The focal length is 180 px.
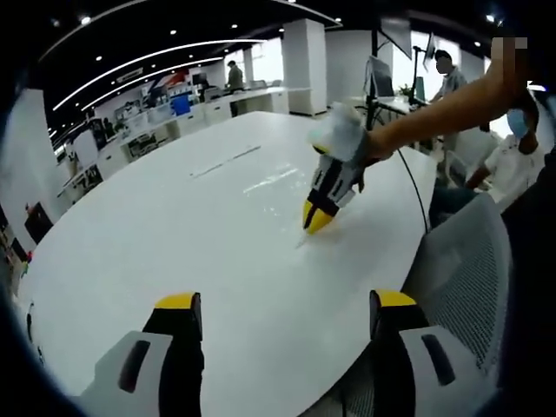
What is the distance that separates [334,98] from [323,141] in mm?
5136

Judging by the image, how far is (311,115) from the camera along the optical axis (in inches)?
157.73

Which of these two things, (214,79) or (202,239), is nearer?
(202,239)

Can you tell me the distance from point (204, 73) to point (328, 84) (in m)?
3.566

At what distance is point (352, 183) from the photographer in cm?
26.1

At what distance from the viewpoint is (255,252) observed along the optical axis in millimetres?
304

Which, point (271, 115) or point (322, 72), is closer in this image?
point (271, 115)

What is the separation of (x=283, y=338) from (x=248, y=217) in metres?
0.240

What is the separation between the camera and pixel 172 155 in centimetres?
70.9

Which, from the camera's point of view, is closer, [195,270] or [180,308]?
[180,308]

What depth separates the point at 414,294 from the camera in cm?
20.4

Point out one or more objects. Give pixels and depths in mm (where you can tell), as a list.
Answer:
- mesh chair (468,278)
- white table (156,234): 342 mm

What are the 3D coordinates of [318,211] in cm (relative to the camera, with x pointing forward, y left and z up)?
(29.8, -5.6, -0.2)

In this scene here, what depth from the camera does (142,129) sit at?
5.335 feet

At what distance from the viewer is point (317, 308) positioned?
0.223 metres

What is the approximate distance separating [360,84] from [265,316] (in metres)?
4.996

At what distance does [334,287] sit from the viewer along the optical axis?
9.62 inches

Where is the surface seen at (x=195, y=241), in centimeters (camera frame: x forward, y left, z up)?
(32.7, 17.0, -6.0)
